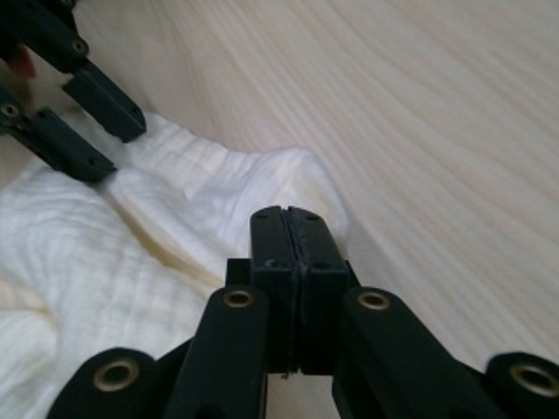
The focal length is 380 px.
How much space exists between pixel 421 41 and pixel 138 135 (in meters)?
0.177

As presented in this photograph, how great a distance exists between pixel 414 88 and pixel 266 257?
0.177 metres

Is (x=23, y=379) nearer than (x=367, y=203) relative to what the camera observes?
Yes

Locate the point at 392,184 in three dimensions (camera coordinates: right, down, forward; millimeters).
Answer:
(54, -12, 190)

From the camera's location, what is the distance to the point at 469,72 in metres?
0.225

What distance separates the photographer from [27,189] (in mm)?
161

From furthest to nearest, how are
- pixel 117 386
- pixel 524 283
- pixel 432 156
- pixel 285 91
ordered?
pixel 285 91 → pixel 432 156 → pixel 524 283 → pixel 117 386

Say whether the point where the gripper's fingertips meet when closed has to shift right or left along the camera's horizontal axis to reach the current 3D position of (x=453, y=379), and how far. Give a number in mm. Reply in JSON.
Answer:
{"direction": "right", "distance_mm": 25}

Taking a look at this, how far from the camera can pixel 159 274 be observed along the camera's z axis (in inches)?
5.87

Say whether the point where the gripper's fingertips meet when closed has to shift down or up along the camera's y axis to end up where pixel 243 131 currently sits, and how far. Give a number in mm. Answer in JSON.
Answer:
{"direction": "up", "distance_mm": 49}

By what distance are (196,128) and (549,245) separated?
0.177m

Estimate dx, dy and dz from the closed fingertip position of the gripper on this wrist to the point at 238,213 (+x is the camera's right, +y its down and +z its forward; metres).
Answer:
(-0.018, -0.005, 0.059)

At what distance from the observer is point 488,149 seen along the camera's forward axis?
7.89 inches

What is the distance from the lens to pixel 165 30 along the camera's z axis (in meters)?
0.246

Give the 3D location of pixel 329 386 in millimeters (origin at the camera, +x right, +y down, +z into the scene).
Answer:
(19, 68, 147)

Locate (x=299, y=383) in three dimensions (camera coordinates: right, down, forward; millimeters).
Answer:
(7, 67, 146)

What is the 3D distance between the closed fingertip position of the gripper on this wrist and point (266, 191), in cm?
6.3

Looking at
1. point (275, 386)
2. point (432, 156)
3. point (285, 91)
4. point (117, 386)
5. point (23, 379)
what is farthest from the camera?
point (285, 91)

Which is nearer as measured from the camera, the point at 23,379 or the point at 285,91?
the point at 23,379

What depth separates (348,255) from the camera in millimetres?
172

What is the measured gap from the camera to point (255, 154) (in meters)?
0.192

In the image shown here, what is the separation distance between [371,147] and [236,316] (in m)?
0.153

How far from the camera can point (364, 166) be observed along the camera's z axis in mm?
195

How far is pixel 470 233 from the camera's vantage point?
0.585 ft

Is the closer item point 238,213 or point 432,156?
point 238,213

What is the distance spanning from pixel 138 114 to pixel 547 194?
20.1cm

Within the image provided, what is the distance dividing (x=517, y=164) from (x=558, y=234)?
0.038 meters
